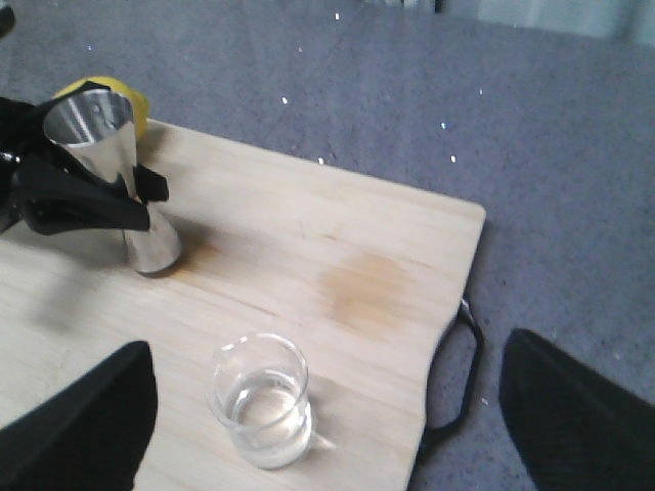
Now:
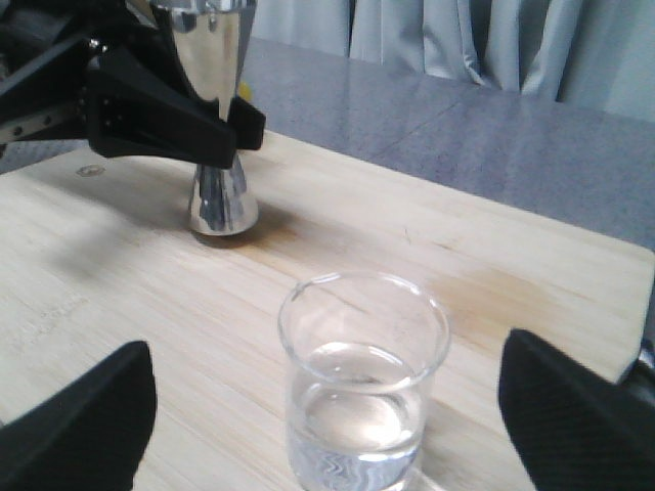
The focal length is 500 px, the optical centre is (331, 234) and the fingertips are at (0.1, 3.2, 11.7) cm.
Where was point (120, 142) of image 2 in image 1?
[54, 225]
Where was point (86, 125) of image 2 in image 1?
[26, 218]
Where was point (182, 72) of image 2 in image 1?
[87, 171]
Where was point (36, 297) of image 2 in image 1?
[33, 356]
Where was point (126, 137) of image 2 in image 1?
[58, 220]
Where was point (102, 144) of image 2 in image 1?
[41, 228]
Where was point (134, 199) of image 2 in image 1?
[78, 240]
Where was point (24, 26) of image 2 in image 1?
out of view
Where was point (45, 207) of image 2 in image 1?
[7, 265]
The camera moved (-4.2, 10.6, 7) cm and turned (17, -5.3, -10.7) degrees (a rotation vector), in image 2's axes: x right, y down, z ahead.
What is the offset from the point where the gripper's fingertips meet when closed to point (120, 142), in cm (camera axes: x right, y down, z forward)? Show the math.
Match in image 1: (54, 225)
Lens distortion: small
Corrected for the turn = (54, 225) rotated by (-17, 5.3, 10.7) degrees = (99, 326)
Parallax in y = 326 - 142 = 184 px
Pixels from centre = 326 - 234 = 92 px
Depth = (focal length * move down - pixels from centre * move ahead) / parallax = (500 * 10.6 - 92 * 7) / 184 = (5300 - 644) / 184 = 4656 / 184 = 25.3 cm
Right of the camera = (x - centre x) * depth / focal length = (120 - 331) * 25.3 / 500 = -10.7 cm
Down from the camera = (y - centre y) * depth / focal length = (142 - 234) * 25.3 / 500 = -4.7 cm
From the fingertips = (right, down, depth) - fingertips = (-10.7, -4.7, 25.3) - (0.1, 3.2, 11.7) = (-10.8, -7.9, 13.6) cm
Would closing now pinch that exact spot? no
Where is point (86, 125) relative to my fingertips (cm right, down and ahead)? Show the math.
Match in image 1: (26, 218)
Lens distortion: small
Corrected for the turn = (26, 218) rotated by (-17, 5.3, 10.7) degrees = (76, 314)
Parallax in y = 314 - 125 = 189 px
Pixels from centre = 314 - 234 = 80 px
Depth = (focal length * move down - pixels from centre * move ahead) / parallax = (500 * 10.6 - 80 * 7) / 189 = (5300 - 560) / 189 = 4740 / 189 = 25.1 cm
Right of the camera = (x - centre x) * depth / focal length = (86 - 331) * 25.1 / 500 = -12.3 cm
Down from the camera = (y - centre y) * depth / focal length = (125 - 234) * 25.1 / 500 = -5.5 cm
From the fingertips = (right, down, depth) - fingertips = (-12.3, -5.5, 25.1) - (0.1, 3.2, 11.7) = (-12.4, -8.7, 13.4) cm
Would closing now pinch that exact spot? no
